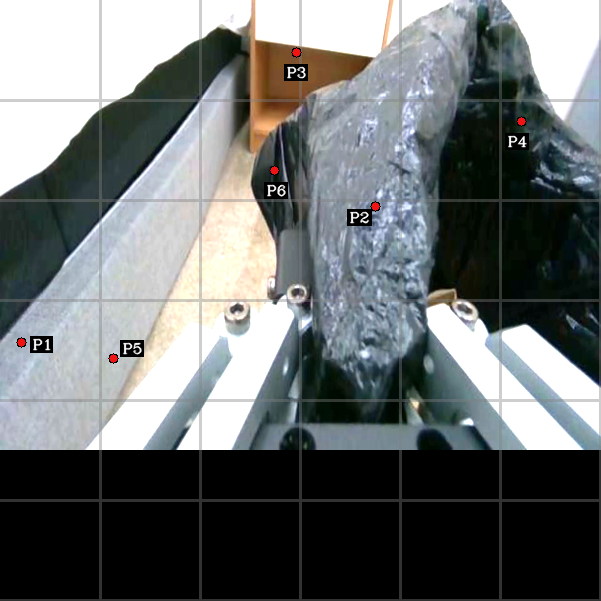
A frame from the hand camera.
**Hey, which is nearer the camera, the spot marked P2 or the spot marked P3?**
The spot marked P2

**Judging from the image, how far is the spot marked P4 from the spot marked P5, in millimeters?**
About 512mm

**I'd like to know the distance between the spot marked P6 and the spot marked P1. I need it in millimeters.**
About 322mm

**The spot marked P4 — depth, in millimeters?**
About 165mm

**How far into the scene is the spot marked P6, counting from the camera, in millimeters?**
About 153mm

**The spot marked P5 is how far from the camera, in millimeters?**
About 438mm

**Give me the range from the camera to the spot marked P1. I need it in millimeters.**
About 301mm

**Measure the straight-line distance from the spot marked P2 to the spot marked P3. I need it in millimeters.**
About 1222mm

